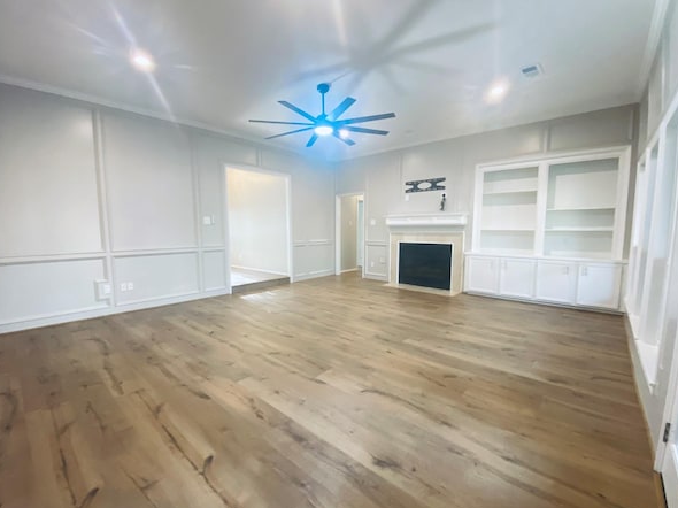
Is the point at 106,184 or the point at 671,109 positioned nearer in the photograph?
the point at 671,109

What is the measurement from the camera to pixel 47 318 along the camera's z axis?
356cm

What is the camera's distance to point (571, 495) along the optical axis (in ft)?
4.29

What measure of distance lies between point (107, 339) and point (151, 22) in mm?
3054

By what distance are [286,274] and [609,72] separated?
18.9ft

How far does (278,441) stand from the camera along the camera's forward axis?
1.64m

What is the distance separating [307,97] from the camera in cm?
384

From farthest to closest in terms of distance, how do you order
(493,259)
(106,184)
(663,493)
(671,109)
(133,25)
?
(493,259)
(106,184)
(133,25)
(671,109)
(663,493)

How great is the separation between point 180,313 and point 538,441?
414 cm

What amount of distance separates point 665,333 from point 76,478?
10.1 ft

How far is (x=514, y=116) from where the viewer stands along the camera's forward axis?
4.54 m

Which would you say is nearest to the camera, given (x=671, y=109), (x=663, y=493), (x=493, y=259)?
(x=663, y=493)

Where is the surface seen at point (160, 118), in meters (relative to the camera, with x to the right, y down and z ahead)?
(-2.64, -1.99, 4.37)

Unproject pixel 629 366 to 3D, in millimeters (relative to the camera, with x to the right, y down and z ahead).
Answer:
(2480, 960, 2557)

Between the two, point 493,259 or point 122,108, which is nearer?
point 122,108

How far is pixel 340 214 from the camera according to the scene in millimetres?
7522

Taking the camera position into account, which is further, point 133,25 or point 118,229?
point 118,229

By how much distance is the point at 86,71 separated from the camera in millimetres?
3164

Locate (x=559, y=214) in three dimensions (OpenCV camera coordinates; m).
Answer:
(3.43, -0.61, 4.67)

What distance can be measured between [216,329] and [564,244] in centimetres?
522

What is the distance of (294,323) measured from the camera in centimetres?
365

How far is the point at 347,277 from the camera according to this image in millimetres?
7063

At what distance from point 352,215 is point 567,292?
5.10 m
